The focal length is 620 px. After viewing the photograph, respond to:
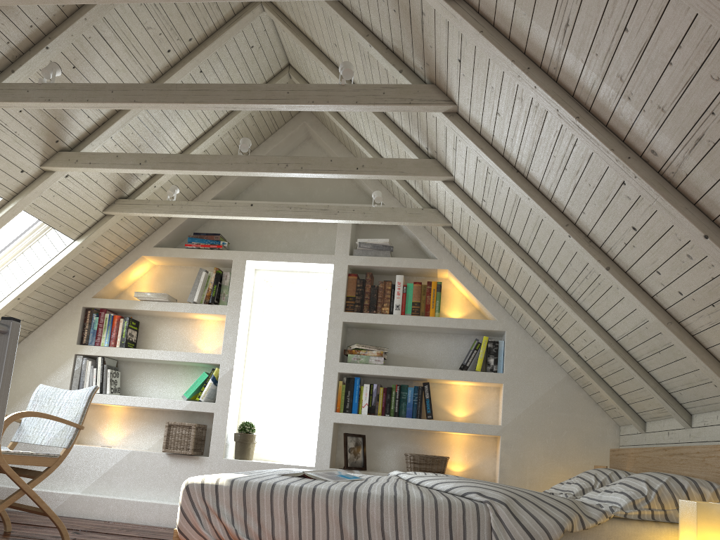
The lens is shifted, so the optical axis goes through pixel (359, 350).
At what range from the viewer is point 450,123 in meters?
2.36

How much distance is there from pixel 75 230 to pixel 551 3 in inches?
124

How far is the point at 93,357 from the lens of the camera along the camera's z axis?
433 centimetres

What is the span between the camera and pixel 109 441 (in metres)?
4.29

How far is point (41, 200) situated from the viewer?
3.37 m

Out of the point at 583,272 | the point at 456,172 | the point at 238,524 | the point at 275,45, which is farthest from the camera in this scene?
the point at 275,45

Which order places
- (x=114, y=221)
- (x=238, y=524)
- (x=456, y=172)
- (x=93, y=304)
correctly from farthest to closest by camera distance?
(x=93, y=304) > (x=114, y=221) > (x=456, y=172) > (x=238, y=524)

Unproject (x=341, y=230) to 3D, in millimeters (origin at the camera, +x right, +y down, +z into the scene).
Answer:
(-124, -795, 4117)

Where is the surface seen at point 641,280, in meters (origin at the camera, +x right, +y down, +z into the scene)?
(0.96, -0.24, 2.12)

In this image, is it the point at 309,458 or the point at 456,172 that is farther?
the point at 309,458

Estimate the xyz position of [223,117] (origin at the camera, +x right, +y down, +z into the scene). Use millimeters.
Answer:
(-842, -1439, 3825)

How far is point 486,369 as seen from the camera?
3948mm

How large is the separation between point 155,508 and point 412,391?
177 centimetres

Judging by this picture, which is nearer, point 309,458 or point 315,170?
point 315,170

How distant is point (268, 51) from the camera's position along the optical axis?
143 inches

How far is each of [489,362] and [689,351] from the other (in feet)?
5.90

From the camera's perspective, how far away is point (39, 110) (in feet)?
9.56

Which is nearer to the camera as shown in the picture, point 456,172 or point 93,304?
point 456,172

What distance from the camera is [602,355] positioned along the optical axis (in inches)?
118

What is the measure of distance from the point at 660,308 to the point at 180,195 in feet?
10.3

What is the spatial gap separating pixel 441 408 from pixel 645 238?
229 centimetres

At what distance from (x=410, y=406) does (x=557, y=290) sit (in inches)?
55.0

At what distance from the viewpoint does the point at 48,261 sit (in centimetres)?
381
